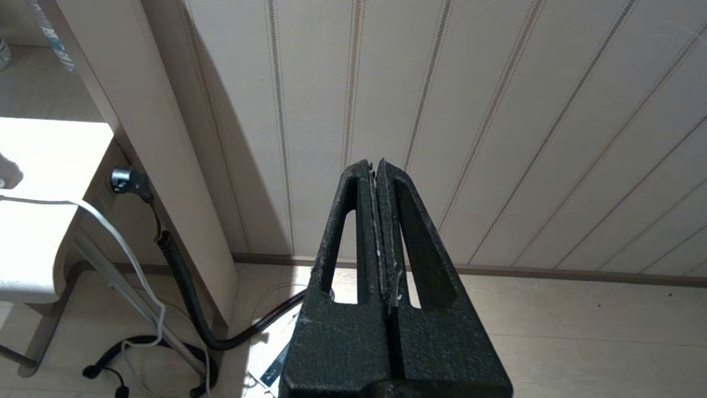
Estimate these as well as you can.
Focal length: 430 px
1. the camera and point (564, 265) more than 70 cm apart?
Yes
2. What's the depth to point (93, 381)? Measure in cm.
105.3 cm
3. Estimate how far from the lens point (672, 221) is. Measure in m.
0.992 m
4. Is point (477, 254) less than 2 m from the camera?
Yes
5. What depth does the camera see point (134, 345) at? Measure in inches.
43.1 in
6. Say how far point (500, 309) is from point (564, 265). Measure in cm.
21.2 cm
